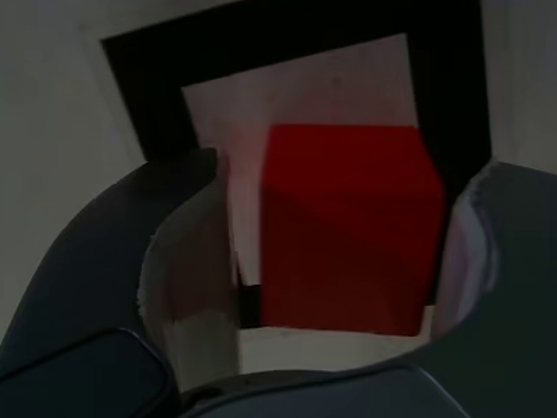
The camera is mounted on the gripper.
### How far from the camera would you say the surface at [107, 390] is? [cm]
6.3 cm.

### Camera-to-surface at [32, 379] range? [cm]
6.5 cm.

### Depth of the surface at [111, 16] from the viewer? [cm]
14.3 cm.

